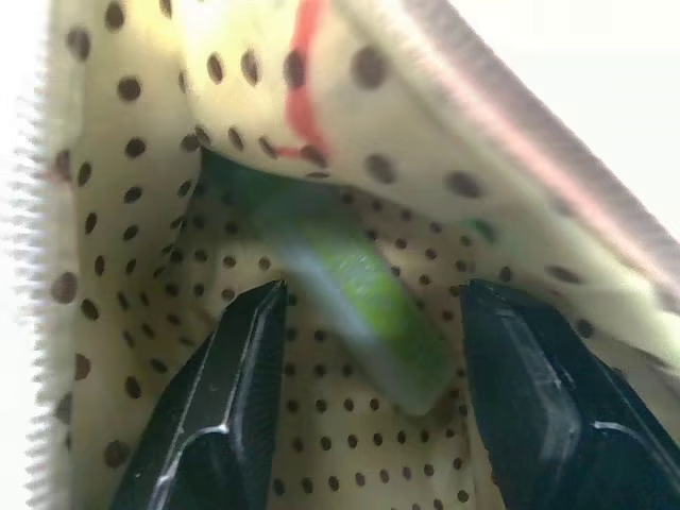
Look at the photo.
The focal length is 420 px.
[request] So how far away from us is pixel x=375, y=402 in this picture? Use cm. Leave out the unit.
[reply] 11.6
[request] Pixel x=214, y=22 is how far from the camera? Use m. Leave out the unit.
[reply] 0.064
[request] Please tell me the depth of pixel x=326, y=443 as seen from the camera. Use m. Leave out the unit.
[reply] 0.111
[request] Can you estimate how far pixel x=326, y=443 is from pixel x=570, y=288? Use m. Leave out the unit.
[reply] 0.074
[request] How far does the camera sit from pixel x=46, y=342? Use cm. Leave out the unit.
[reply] 5.2
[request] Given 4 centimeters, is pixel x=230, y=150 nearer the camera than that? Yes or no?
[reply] no
